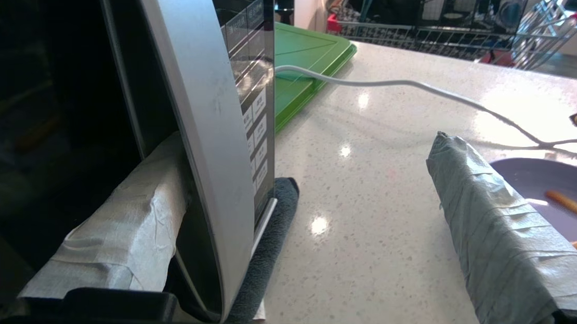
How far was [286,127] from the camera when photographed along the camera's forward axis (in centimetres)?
44.9

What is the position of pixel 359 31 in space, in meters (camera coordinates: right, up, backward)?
(0.236, 0.438, -1.121)

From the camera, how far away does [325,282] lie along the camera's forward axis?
0.939 feet

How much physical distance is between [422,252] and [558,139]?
0.302 m

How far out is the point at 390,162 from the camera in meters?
0.404

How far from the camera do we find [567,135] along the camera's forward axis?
462mm

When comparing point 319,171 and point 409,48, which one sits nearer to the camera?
point 319,171

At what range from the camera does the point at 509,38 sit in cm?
97.9

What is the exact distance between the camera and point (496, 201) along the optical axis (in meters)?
0.092

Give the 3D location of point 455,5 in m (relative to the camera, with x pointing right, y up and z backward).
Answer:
(0.508, 0.477, -1.019)

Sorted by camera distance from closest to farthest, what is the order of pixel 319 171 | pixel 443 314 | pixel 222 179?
1. pixel 222 179
2. pixel 443 314
3. pixel 319 171

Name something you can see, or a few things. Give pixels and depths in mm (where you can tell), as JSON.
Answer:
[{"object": "green board", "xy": [307, 58], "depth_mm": 560}, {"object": "white cable", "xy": [392, 83]}, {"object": "button panel", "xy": [254, 99], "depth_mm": 188}, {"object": "curved silver handle band", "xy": [197, 126]}, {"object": "wire basket", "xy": [442, 16]}]

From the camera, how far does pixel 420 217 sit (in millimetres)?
343

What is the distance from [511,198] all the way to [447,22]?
1.118 m

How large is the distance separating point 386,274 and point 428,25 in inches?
38.48

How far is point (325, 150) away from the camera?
16.38 inches

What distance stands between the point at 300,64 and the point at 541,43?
0.845 m

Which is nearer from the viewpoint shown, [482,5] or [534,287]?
[534,287]
